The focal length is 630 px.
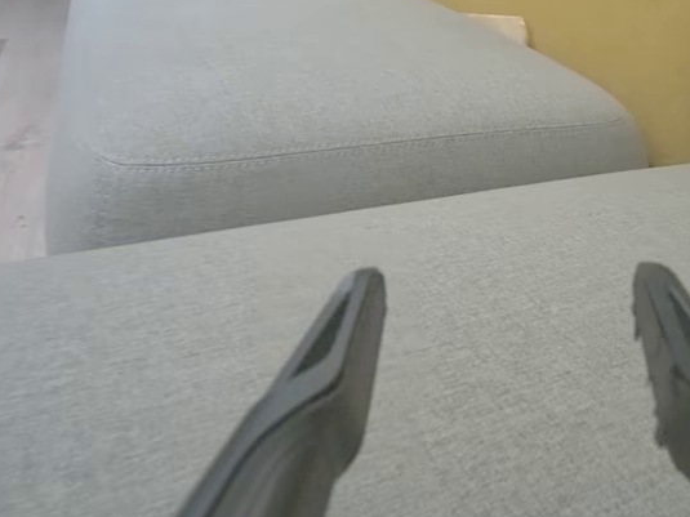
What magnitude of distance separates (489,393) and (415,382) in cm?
2.5

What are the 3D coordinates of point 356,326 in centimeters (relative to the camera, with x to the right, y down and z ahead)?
(0.2, 1.0, 9.2)

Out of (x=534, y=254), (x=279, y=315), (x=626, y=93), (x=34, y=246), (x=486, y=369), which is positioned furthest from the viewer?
(x=34, y=246)

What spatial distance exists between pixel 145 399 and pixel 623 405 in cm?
15.3

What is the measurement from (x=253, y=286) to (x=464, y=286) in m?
0.09

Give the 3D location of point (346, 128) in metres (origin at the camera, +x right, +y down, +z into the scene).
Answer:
(0.002, -0.111, 0.544)

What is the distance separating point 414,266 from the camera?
28.2 cm

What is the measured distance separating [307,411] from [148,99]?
1.752 feet

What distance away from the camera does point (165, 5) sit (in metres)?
0.83

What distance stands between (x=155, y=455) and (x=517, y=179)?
1.492ft

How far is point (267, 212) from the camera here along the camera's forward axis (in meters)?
0.52

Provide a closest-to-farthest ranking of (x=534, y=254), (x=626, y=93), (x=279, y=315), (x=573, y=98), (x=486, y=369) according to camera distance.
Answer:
(x=486, y=369), (x=279, y=315), (x=534, y=254), (x=573, y=98), (x=626, y=93)

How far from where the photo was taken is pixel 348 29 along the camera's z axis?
2.386ft

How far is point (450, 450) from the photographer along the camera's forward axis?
187mm

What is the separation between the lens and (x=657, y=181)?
14.77 inches

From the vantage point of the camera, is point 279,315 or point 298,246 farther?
point 298,246

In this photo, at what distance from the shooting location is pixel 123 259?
12.18 inches

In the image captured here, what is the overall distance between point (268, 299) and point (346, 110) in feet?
1.08

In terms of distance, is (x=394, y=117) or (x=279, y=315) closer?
(x=279, y=315)

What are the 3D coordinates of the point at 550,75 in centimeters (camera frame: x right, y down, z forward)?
(23.0, -21.1, 68.2)

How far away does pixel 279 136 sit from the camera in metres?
0.53

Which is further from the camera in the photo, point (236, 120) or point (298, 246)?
point (236, 120)

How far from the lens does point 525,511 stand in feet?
0.55
